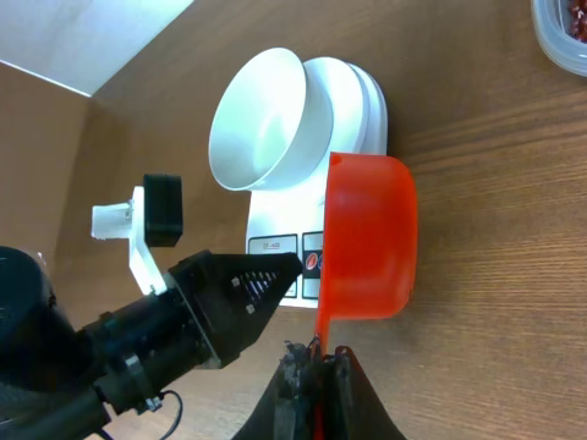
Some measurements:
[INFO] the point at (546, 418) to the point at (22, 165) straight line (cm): 106.2
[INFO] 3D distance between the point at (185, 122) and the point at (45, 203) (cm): 53.5
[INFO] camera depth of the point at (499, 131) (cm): 25.9
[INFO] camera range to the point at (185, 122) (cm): 61.5
